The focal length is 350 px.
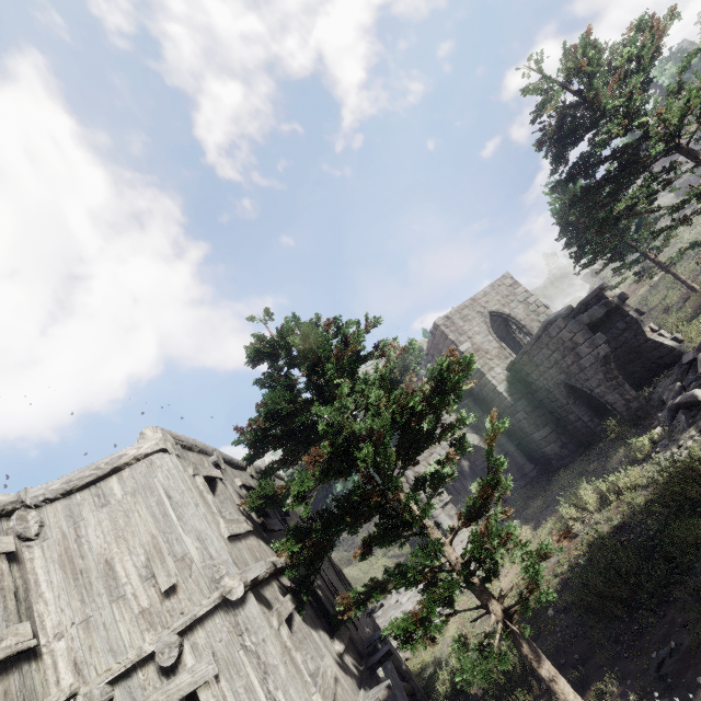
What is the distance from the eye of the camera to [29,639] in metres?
4.40

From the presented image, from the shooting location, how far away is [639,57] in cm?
1095

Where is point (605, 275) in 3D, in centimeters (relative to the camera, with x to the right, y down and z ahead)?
(4823, -1421, 6638)

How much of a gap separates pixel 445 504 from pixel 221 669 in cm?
1580

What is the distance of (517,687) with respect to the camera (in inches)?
310

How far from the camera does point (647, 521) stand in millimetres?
8523

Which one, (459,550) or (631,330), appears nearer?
(631,330)

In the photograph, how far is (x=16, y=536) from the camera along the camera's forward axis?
5258 millimetres

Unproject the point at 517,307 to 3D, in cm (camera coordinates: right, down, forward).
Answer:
(987, -256, 2072)

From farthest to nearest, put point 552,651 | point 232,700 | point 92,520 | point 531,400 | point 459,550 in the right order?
point 531,400
point 459,550
point 552,651
point 92,520
point 232,700

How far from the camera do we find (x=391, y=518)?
6.32 meters

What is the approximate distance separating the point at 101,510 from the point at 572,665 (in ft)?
32.1

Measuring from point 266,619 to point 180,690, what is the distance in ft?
3.90

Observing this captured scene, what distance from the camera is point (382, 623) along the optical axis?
50.3 ft

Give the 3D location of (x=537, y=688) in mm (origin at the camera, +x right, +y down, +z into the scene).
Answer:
(4067, 7359, 7633)

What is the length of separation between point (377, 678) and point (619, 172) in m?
16.2

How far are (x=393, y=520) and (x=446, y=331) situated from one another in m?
15.4

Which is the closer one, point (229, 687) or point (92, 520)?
point (229, 687)

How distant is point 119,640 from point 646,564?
9923 millimetres

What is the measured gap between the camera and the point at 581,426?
16406 millimetres

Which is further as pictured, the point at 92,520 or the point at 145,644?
the point at 92,520

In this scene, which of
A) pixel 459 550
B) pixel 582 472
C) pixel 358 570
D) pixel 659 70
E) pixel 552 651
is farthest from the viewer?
pixel 659 70
